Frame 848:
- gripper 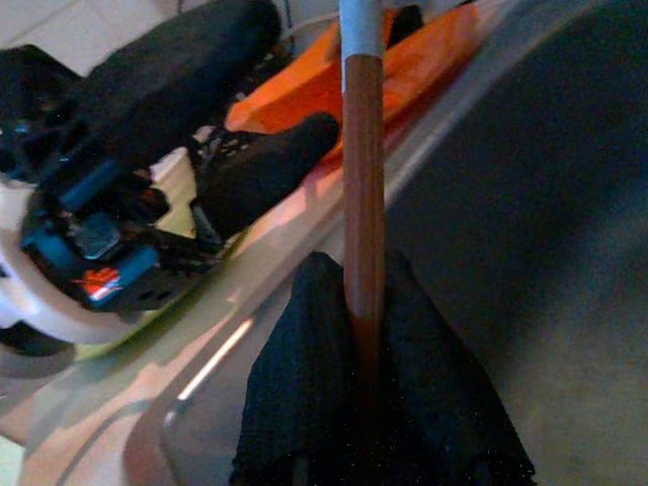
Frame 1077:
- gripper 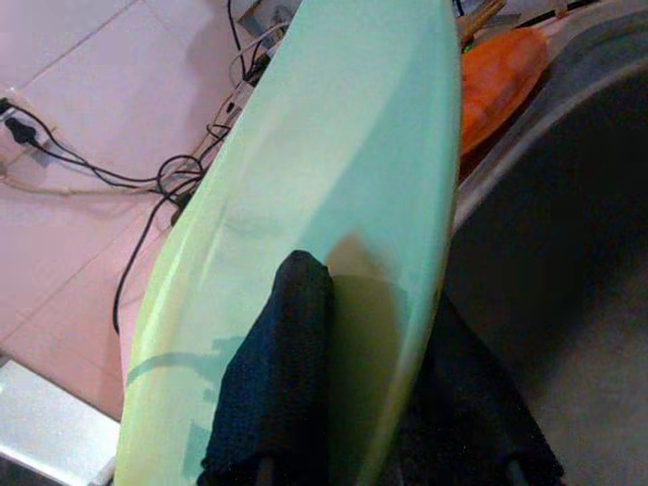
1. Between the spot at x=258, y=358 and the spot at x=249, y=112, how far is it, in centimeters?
18.0 cm
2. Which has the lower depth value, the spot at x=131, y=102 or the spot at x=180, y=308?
the spot at x=180, y=308
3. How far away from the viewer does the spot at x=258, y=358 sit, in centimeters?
6.5 cm
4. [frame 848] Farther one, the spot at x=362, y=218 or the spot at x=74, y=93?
the spot at x=74, y=93
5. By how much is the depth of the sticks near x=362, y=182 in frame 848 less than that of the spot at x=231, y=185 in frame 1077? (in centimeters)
13.1 cm
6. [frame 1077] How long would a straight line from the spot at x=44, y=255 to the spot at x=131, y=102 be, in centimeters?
28.8 cm
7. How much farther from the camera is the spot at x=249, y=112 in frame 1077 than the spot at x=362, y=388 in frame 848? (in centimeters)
14.7 cm
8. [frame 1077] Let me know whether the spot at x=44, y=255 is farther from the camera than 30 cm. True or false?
true
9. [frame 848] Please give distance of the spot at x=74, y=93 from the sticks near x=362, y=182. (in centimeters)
7.9 cm
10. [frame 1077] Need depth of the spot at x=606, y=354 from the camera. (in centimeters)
30.0 cm
